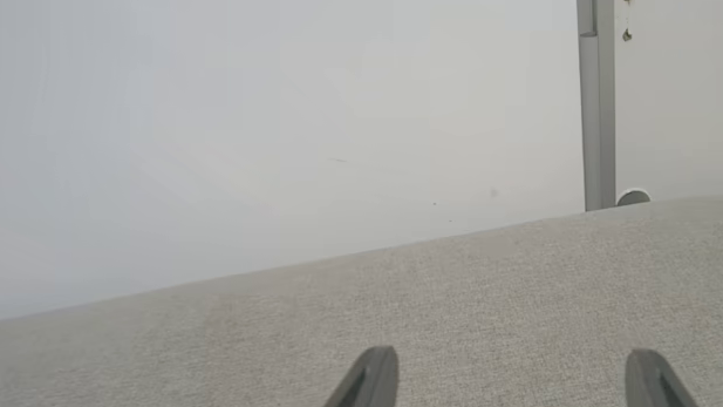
How far is the spot at pixel (232, 70) from me, looking through this camera, in inches? Answer in JSON. Answer: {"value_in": 22.2}
How far is the spot at pixel (69, 89) from me, looking through this camera, in inches? Answer in JSON. Answer: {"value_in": 22.8}
How far is the spot at pixel (640, 283) from me, looking through this camera, in inches? Answer in JSON. Answer: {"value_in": 12.7}
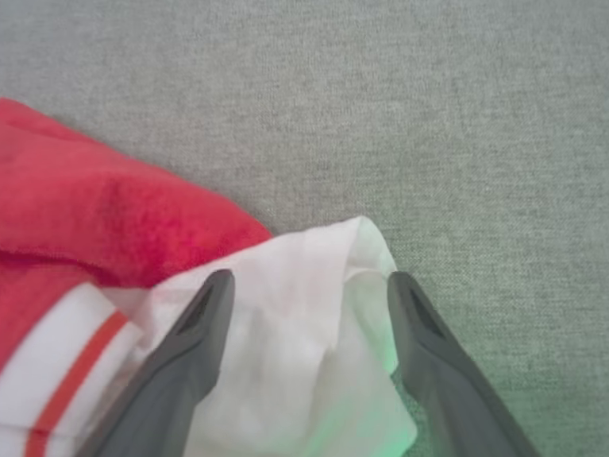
How far is the spot at pixel (292, 148) from me, looking through this camera, in inches? Answer in JSON. Answer: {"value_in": 5.9}
How far is the spot at pixel (437, 303) from me, looking through this camera, in inches? Answer in JSON. Answer: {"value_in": 5.0}
How far is the spot at pixel (132, 17) from me, looking through this camera, in inches? Answer in JSON. Answer: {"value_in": 7.4}
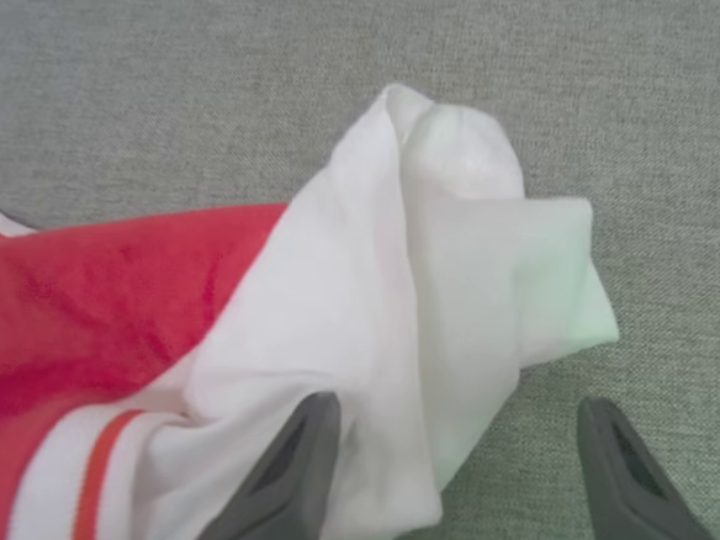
How far is the bunched sleeve seen at (425, 258) from me, looking through this camera, in inches? Answer in JSON. Answer: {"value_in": 4.5}
How far is the spot at pixel (332, 327) from me, looking through this camera, in inches? Answer in JSON. Answer: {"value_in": 4.4}
How far is the spot at pixel (578, 192) from me, looking through this camera, in inches? Answer in JSON. Answer: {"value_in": 6.1}
